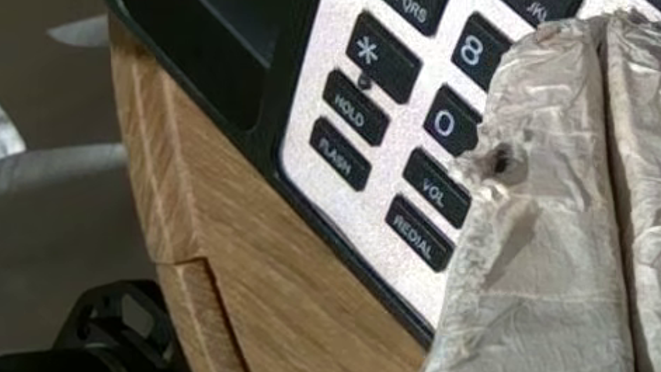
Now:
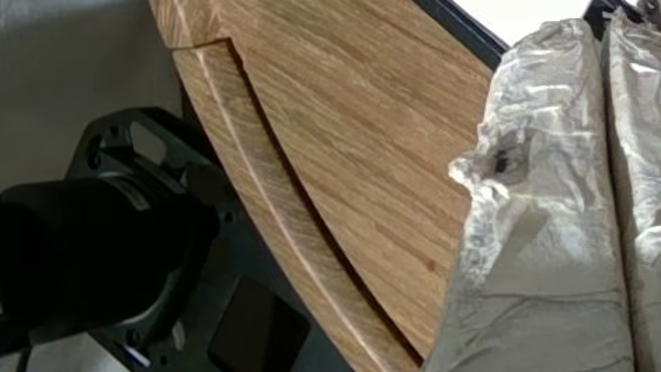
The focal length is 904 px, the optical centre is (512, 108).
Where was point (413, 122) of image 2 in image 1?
[356, 348]
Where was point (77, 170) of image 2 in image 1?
[65, 340]
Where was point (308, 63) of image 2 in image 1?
[270, 287]
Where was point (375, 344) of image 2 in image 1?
out of view
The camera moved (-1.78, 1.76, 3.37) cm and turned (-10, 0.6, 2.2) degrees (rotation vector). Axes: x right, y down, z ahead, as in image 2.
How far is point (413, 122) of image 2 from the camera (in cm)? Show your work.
Match in image 1: (356, 348)
Lens distortion: small
With the camera's turn undone = (356, 348) rotated by (10, -0.6, -2.2) degrees = (357, 191)
Parallax in y = 191 - 122 = 69 px
Pixels from centre = 191 - 108 = 83 px
Depth = (focal length * move down - pixels from centre * move ahead) / parallax = (904 * 1.76 - 83 * 3.37) / 69 = (1591.04 - 279.71) / 69 = 1311.33 / 69 = 19.0 cm
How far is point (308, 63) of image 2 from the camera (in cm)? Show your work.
Match in image 1: (270, 287)
Lens distortion: small
With the camera's turn undone = (270, 287) rotated by (10, -0.6, -2.2) degrees = (269, 136)
Parallax in y = 136 - 63 = 73 px
Pixels from centre = 136 - 108 = 28 px
Depth = (focal length * move down - pixels from centre * move ahead) / parallax = (904 * 1.76 - 28 * 3.37) / 73 = (1591.04 - 94.36) / 73 = 1496.68 / 73 = 20.5 cm
